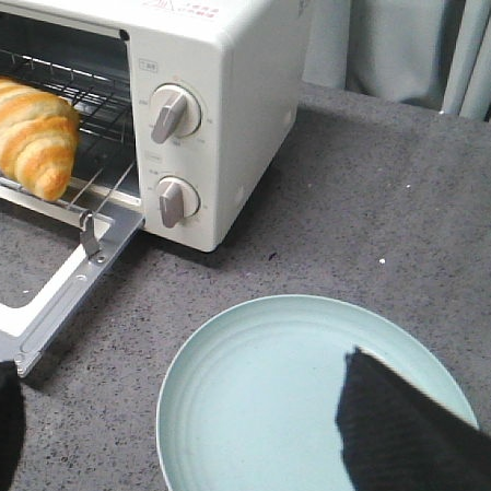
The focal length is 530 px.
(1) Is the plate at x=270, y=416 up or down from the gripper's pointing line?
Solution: Down
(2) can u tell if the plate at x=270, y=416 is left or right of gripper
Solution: Right
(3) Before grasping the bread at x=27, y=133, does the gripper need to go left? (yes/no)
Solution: Yes
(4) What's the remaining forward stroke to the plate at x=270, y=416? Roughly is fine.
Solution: 20 cm
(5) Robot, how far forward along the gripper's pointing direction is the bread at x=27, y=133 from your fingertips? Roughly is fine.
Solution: 30 cm
